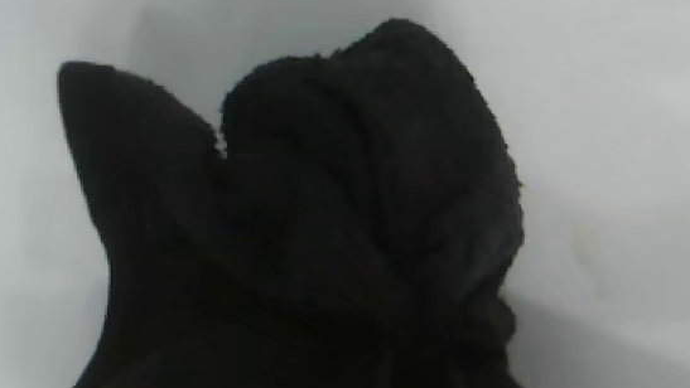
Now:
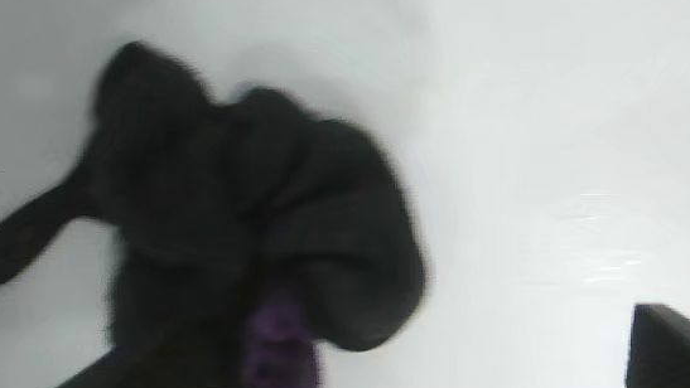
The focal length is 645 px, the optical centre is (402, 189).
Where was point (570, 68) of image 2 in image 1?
out of view
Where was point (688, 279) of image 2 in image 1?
out of view
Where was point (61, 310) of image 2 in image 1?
out of view
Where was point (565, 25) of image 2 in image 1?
out of view
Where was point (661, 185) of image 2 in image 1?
out of view
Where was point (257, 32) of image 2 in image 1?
out of view
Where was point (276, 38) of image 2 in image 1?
out of view
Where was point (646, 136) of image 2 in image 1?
out of view
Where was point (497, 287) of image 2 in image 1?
out of view
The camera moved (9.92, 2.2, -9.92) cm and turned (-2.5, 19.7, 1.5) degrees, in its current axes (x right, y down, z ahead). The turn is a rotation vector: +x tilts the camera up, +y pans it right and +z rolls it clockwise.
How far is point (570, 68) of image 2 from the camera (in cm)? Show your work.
Same point in image 1: out of view, so can't triangulate
Depth ≈ 25.7 cm
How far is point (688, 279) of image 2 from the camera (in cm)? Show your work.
Same point in image 1: out of view, so can't triangulate
Depth ≈ 26.3 cm
